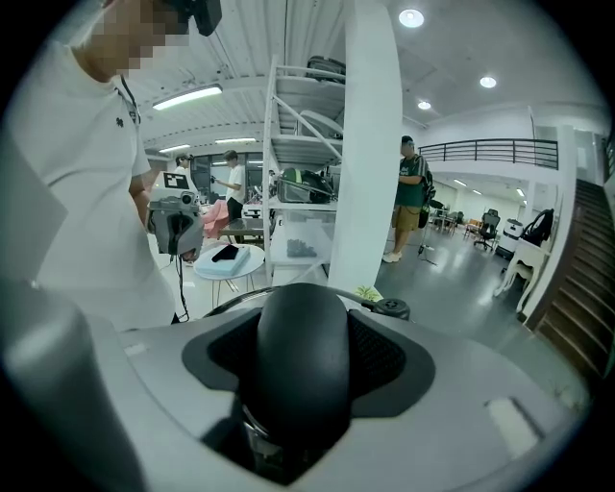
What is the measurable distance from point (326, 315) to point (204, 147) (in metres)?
7.44

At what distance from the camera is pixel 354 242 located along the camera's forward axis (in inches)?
31.33

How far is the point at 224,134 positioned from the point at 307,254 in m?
4.96

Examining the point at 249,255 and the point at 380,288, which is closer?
the point at 249,255

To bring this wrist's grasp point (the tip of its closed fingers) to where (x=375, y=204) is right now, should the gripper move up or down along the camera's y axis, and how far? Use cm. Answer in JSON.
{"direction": "up", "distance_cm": 25.1}

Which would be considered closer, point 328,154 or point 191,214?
point 191,214

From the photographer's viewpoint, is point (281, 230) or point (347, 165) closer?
point (347, 165)

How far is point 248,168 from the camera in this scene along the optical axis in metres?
5.57

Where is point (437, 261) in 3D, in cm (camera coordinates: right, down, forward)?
(217.8, 34.2, 195.1)

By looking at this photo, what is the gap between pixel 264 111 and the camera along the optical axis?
266.2 cm

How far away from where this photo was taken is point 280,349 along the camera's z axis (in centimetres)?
7.6

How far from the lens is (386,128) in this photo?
57.5 cm

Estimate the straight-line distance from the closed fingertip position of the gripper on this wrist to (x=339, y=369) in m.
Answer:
0.05

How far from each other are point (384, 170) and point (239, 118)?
417.7 centimetres

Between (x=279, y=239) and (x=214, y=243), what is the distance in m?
1.94

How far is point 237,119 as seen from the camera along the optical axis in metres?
2.92

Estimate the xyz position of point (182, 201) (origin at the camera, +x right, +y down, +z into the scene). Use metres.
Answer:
(-0.241, -0.077, 0.222)

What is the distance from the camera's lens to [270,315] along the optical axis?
0.10m

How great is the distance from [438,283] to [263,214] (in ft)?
6.95

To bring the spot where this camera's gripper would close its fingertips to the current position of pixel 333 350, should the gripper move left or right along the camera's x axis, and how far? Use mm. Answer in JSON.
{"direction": "right", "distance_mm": 24}

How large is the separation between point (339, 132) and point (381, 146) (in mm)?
430

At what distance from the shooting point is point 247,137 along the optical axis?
145.40 inches

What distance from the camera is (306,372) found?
66 mm

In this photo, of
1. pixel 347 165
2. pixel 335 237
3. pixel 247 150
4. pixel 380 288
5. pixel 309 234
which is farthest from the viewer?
pixel 247 150

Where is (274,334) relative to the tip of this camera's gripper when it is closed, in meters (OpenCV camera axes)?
(-0.015, 0.008, -0.023)

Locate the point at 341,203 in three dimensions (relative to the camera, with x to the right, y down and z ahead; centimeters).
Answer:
(20.0, -22.8, 83.5)

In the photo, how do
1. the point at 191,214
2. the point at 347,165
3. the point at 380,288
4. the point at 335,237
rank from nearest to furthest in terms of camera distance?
the point at 191,214, the point at 347,165, the point at 335,237, the point at 380,288
